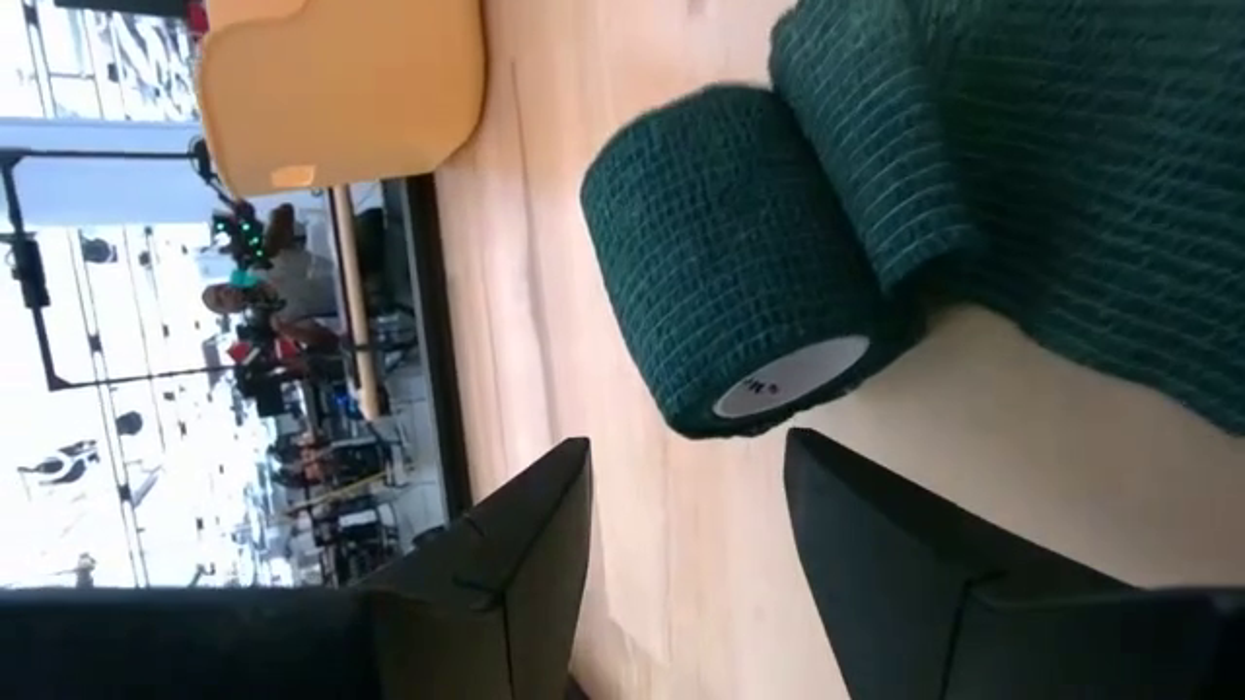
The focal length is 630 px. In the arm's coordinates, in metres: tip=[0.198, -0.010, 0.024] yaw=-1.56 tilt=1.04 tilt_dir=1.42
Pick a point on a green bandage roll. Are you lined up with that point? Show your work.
Green bandage roll: pixel (749, 263)
Spot straight below the gripper: (843, 427)
Error right in the image ≈ 0.007 m (as if seen from straight overhead; perspective puts the point's pixel left of the landing spot)
Error up in the image ≈ 0.035 m
Image right, in the arm's axes = (cos(yaw), sin(yaw)) = (cos(-1.56), sin(-1.56)) = (0.011, -1.000)
Image up, in the arm's axes = (-sin(yaw), cos(yaw)) = (1.000, 0.011)
Move = error right × image right + error up × image up = 0.007 × (0.011, -1.000) + 0.035 × (1.000, 0.011) = (0.035, -0.007) m
New position = tip + move = (0.198, -0.010) + (0.035, -0.007) = (0.233, -0.017) m
Length of the move = √(0.035² + (-0.007)²) = 0.036 m
Lined up (within 0.02 m)? 0.036 ≥ 0.02, so no
